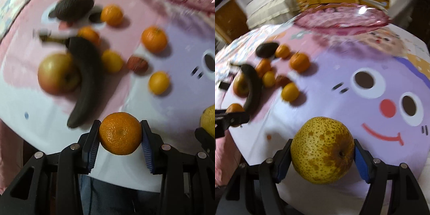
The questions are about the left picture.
Query: depth from camera for the mandarin at (x=120, y=133)
A rough figure will do.
Result: Roughly 9 cm.
Query: depth from camera for the apple at (x=57, y=75)
A rough figure will do.
Result: Roughly 13 cm.
Query: depth from camera for the avocado at (x=73, y=7)
A rough figure will do.
Result: Roughly 16 cm.
Query: depth from camera for the blackened banana at (x=87, y=77)
A rough figure will do.
Result: Roughly 14 cm.
